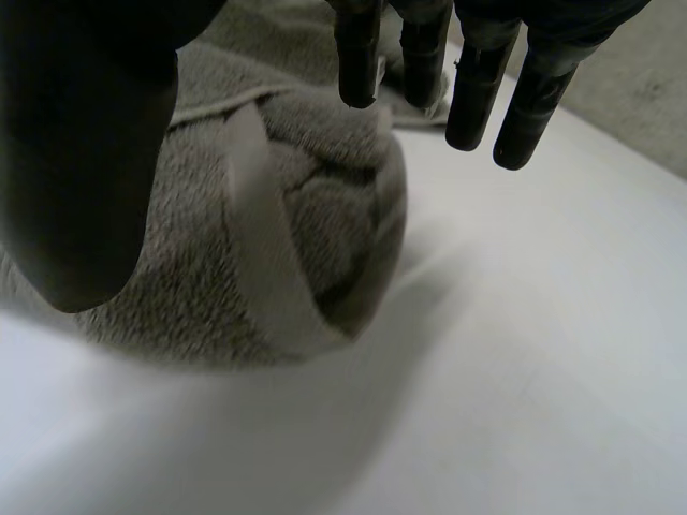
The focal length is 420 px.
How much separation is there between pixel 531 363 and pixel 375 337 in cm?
7.9

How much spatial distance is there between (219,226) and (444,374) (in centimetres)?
10.7

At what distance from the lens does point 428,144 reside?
1.097ft

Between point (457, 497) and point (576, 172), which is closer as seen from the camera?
point (457, 497)

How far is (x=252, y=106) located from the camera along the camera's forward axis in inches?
7.71

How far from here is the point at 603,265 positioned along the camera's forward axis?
11.46 inches

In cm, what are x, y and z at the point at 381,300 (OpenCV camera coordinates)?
(1.9, 2.1, 19.0)

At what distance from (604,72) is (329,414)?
2.168 ft

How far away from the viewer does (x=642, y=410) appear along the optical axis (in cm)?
19.9

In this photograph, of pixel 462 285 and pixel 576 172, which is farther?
pixel 576 172

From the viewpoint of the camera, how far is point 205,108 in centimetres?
17.8

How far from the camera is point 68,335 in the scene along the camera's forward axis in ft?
0.44

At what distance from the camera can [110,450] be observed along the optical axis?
11.9 centimetres

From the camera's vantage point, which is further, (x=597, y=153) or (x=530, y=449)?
(x=597, y=153)

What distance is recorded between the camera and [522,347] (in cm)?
20.1

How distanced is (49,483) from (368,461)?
0.297 ft

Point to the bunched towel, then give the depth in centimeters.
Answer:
(280, 237), 13.0 centimeters

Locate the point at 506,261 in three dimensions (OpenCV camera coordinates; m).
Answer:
(0.099, 0.004, 0.251)
